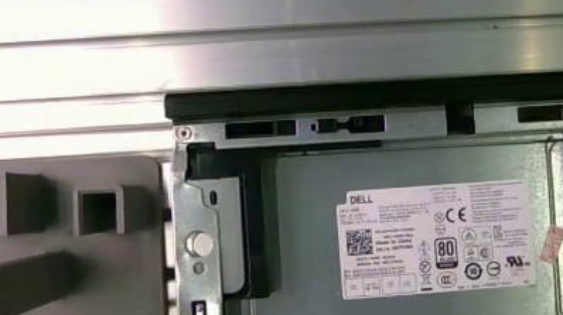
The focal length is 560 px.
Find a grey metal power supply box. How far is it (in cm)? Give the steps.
Position in the image: (410, 252)
Edge pixels: (279, 250), (561, 230)
Apparent span = √((561 - 279)² + (250 - 230)²) = 283 px
Real span ≈ 11.2 cm
Depth = focal length × real span / apparent span = 560 × 11.2 / 283 = 22.2 cm
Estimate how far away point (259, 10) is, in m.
0.384
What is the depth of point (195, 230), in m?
0.206
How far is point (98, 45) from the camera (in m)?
0.381
